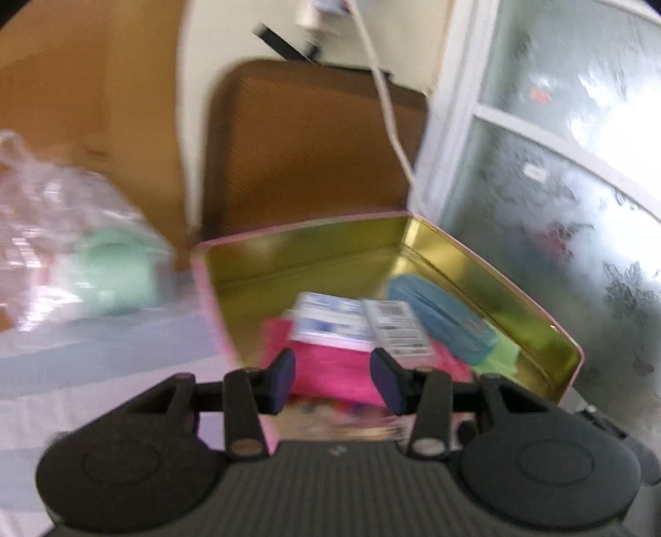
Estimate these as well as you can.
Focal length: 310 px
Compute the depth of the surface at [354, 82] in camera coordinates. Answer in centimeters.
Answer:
Around 34.8 centimeters.
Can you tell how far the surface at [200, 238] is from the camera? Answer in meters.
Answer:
Around 0.384 meters.
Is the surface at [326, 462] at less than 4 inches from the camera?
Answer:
Yes.
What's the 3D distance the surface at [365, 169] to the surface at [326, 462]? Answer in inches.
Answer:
Around 17.6 inches.
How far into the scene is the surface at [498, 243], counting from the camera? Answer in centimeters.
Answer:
Around 44.3 centimeters.
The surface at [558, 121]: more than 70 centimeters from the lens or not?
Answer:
No.
